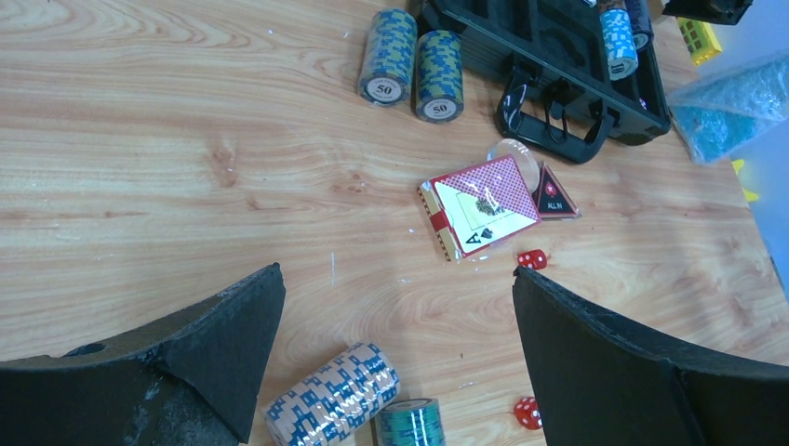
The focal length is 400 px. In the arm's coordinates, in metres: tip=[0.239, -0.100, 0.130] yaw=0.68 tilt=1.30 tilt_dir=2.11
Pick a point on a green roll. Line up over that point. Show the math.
Green roll: at (409, 418)
Spot straight below the gripper: (307, 317)
Gap right in the image ~ 0.054 m
Gap up in the image ~ -0.057 m
Image right, in the arm's axes = (cos(yaw), sin(yaw)) = (cos(0.68), sin(0.68)) = (0.778, 0.629)
Image up, in the arm's axes = (-sin(yaw), cos(yaw)) = (-0.629, 0.778)
Move = gap right * image right + gap up * image up = 0.054 * (0.778, 0.629) + (-0.057) * (-0.629, 0.778) = (0.078, -0.010) m
Goal = tip + move = (0.239, -0.100) + (0.078, -0.010) = (0.317, -0.110) m
Distance to move = sqrt(0.078**2 + (-0.010)**2) = 0.079 m
Already lined up (within 0.02 m)? 0.079 >= 0.02, so no
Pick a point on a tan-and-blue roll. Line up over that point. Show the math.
Tan-and-blue roll: at (387, 67)
Spot straight below the gripper: (307, 317)
Gap right in the image ~ 0.031 m
Gap up in the image ~ 0.178 m
Image right, in the arm's axes = (cos(yaw), sin(yaw)) = (cos(0.68), sin(0.68)) = (0.778, 0.629)
Image up, in the arm's axes = (-sin(yaw), cos(yaw)) = (-0.629, 0.778)
Move = gap right * image right + gap up * image up = 0.031 * (0.778, 0.629) + 0.178 * (-0.629, 0.778) = (-0.088, 0.158) m
Goal = tip + move = (0.239, -0.100) + (-0.088, 0.158) = (0.151, 0.058) m
Distance to move = sqrt((-0.088)**2 + 0.158**2) = 0.181 m
Already lined up (within 0.02 m)? 0.181 >= 0.02, so no
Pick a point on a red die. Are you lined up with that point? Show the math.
Red die: at (535, 255)
Spot straight below the gripper: (307, 317)
Gap right in the image ~ 0.187 m
Gap up in the image ~ 0.064 m
Image right, in the arm's axes = (cos(yaw), sin(yaw)) = (cos(0.68), sin(0.68)) = (0.778, 0.629)
Image up, in the arm's axes = (-sin(yaw), cos(yaw)) = (-0.629, 0.778)
Move = gap right * image right + gap up * image up = 0.187 * (0.778, 0.629) + 0.064 * (-0.629, 0.778) = (0.105, 0.167) m
Goal = tip + move = (0.239, -0.100) + (0.105, 0.167) = (0.344, 0.067) m
Distance to move = sqrt(0.105**2 + 0.167**2) = 0.197 m
Lined up (within 0.02 m)? 0.197 >= 0.02, so no
